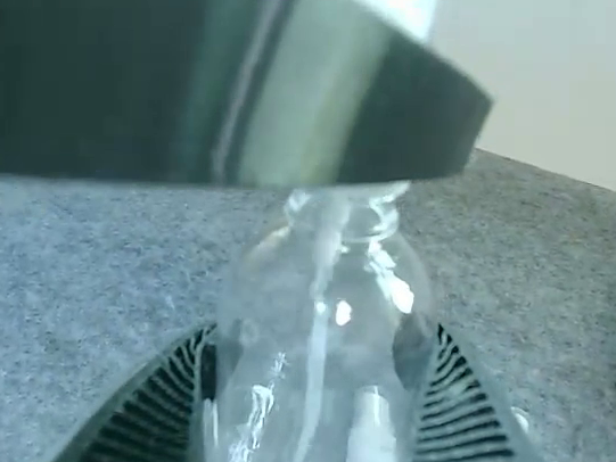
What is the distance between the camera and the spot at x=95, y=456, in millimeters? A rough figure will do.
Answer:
The spot at x=95, y=456 appears at a camera distance of 78 mm.
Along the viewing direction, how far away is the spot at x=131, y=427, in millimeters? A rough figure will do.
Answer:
The depth of the spot at x=131, y=427 is 87 mm.
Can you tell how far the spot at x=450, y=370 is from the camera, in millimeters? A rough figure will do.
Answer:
The distance between the camera and the spot at x=450, y=370 comes out to 101 mm.
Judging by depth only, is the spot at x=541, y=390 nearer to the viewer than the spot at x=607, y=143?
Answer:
Yes
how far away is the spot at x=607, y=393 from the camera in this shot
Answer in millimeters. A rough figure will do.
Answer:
The distance between the camera and the spot at x=607, y=393 comes out to 255 mm.
